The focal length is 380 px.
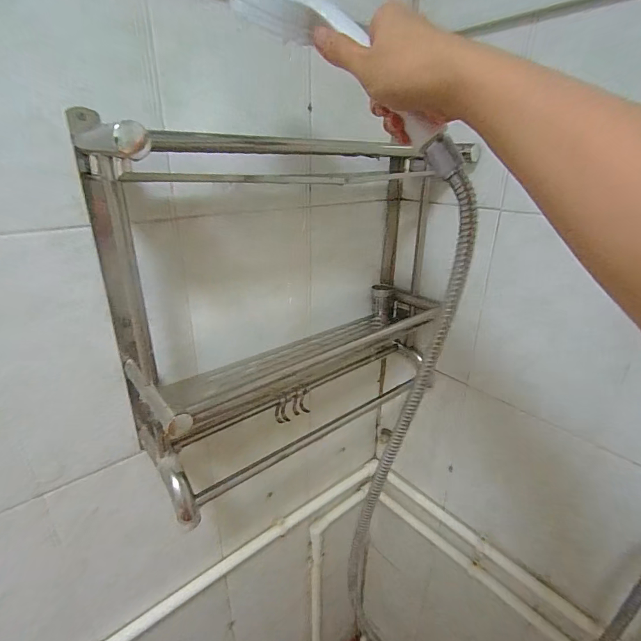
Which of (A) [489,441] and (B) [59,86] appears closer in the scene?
(B) [59,86]

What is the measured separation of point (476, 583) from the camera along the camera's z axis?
732 mm

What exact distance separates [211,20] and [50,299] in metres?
0.33

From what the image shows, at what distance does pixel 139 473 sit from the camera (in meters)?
0.50

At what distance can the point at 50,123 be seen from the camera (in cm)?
33.9

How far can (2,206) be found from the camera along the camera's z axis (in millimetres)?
340

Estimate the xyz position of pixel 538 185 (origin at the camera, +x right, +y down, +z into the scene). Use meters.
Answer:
(0.114, -0.071, 0.197)

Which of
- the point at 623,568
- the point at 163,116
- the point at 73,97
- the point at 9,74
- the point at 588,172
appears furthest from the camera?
the point at 623,568

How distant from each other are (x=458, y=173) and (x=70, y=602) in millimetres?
690

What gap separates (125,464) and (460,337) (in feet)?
1.77

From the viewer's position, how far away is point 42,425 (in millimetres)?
424

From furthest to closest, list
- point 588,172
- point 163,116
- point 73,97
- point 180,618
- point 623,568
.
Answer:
point 180,618
point 623,568
point 163,116
point 73,97
point 588,172

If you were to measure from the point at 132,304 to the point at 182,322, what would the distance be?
11.7 centimetres

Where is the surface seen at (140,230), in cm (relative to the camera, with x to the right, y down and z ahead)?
(-19.8, -9.9, 41.3)

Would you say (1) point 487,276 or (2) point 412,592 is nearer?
(1) point 487,276

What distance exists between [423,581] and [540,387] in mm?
570

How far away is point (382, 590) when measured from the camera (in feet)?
3.26

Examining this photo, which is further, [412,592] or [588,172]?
[412,592]

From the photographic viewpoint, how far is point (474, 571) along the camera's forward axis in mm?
732

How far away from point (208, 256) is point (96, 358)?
0.580 feet

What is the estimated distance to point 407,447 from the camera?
30.61 inches

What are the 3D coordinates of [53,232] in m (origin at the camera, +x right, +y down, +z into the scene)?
(-0.261, -0.086, 0.367)

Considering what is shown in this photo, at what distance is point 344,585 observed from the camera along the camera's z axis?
3.645 ft
